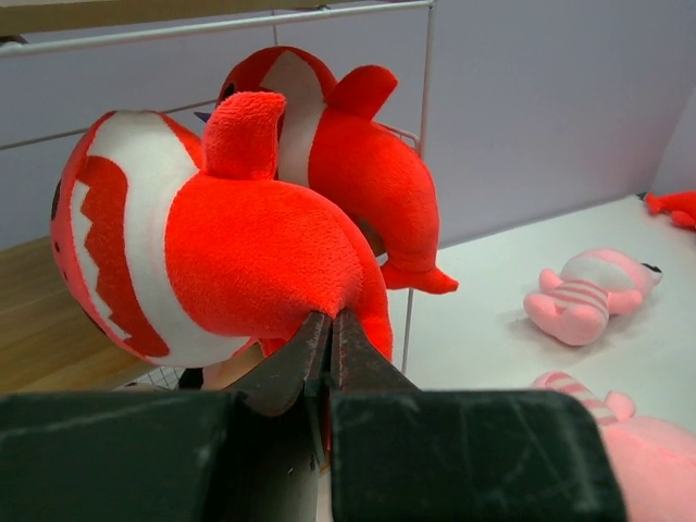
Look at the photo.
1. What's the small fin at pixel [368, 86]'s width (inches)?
1.2 inches
